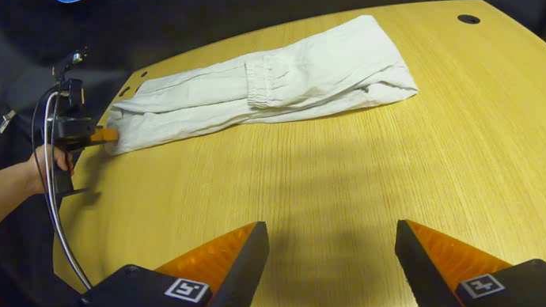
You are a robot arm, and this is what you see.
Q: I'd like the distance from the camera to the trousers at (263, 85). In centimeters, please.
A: Approx. 35 centimeters.
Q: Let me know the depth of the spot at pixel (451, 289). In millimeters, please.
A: Approx. 66 millimeters.
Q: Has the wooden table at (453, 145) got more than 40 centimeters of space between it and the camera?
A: No.
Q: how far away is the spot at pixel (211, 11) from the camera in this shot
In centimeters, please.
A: Approx. 50 centimeters.
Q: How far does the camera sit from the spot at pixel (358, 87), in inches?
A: Approx. 13 inches.
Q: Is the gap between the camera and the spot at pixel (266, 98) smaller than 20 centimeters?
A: No.
